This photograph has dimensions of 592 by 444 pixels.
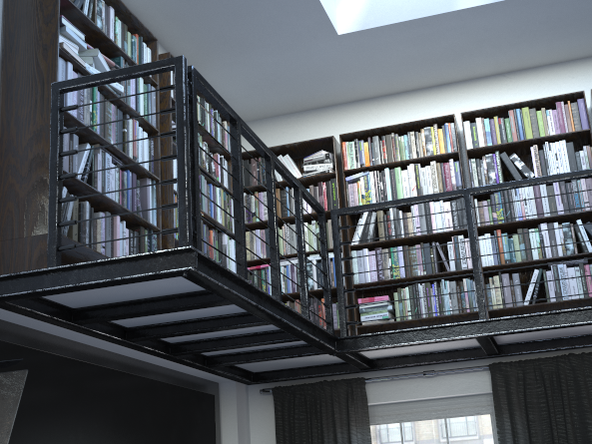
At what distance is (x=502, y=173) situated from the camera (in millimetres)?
6209

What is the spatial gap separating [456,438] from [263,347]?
63.7 inches

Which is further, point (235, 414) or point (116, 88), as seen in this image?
point (235, 414)

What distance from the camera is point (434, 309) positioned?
6.00 metres

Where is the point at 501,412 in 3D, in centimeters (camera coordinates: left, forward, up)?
(-136, 583, -126)

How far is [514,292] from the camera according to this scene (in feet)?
19.2

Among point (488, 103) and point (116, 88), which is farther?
point (488, 103)

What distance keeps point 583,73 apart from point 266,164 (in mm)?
2945

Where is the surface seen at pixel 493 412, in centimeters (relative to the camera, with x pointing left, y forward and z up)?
(-136, 605, -131)

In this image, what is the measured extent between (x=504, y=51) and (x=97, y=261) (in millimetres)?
3836

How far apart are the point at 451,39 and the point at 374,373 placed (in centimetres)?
239

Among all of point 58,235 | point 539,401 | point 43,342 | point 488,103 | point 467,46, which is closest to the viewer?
point 58,235

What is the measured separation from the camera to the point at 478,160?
6181 millimetres

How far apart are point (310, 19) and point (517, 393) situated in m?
2.80

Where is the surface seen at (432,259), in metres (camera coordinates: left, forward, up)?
(-0.94, 6.08, -0.26)

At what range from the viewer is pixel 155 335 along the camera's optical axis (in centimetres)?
460

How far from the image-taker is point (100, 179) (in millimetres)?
4222

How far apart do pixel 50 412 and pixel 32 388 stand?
180 mm

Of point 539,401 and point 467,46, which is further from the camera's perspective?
point 467,46

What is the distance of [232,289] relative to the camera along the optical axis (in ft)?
12.3

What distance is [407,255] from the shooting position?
20.2ft

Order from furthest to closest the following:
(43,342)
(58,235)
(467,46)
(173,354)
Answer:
(467,46) → (173,354) → (43,342) → (58,235)

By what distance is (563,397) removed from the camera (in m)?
5.72
